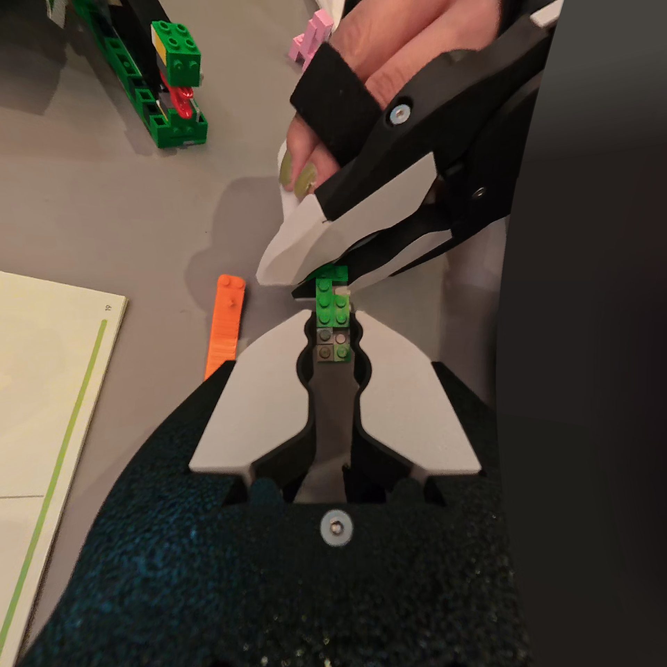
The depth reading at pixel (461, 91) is 7.5 cm.
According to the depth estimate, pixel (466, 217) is 13.1 cm from the camera.
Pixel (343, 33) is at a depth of 9.3 cm.
